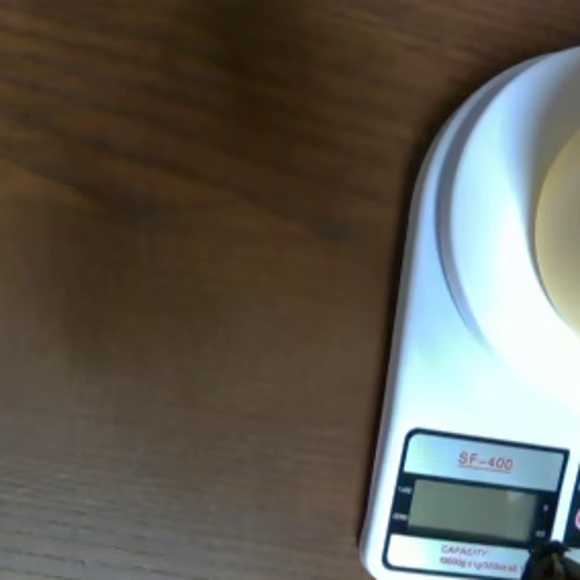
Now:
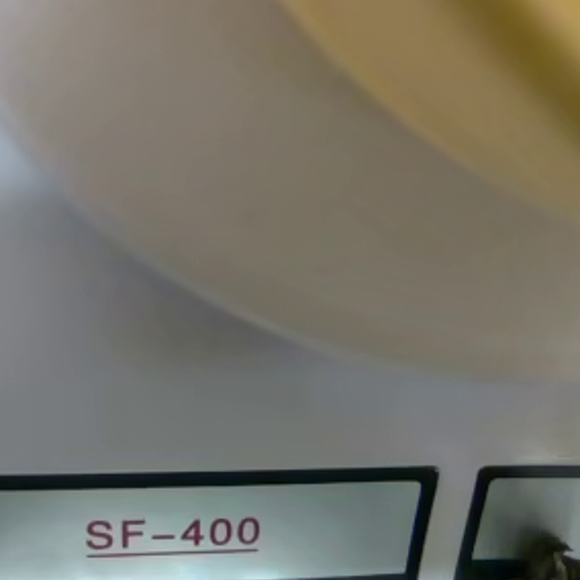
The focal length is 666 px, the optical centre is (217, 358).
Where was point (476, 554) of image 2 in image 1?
[579, 487]
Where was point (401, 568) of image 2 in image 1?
[554, 489]
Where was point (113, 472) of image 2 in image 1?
[472, 435]
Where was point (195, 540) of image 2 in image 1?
[491, 465]
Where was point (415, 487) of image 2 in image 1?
[562, 456]
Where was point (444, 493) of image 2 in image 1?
[570, 460]
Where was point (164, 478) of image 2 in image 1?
[486, 440]
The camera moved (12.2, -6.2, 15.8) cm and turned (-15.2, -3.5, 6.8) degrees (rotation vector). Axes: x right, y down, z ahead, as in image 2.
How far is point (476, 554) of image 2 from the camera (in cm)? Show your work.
In image 1: (579, 487)
Lens distortion: small
Corrected for the turn = (579, 487) rotated by (15.2, 3.5, -6.8) degrees = (633, 263)
Shift in y = 263 - 554 = -291 px
Pixels from centre = 263 - 358 = -95 px
Depth = (focal length * move down - pixels from centre * move ahead) / shift = (666 * (-6.2) - (-95) * 15.8) / (-291) = (-4129.2 - (-1501)) / (-291) = -2628.2 / (-291) = 9.0 cm
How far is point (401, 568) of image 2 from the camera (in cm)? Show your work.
In image 1: (554, 489)
Lens distortion: small
Corrected for the turn = (554, 489) rotated by (15.2, 3.5, -6.8) degrees = (607, 268)
Shift in y = 268 - 568 = -300 px
Pixels from centre = 268 - 358 = -90 px
Depth = (focal length * move down - pixels from centre * move ahead) / shift = (666 * (-6.2) - (-90) * 15.8) / (-300) = (-4129.2 - (-1422)) / (-300) = -2707.2 / (-300) = 9.0 cm
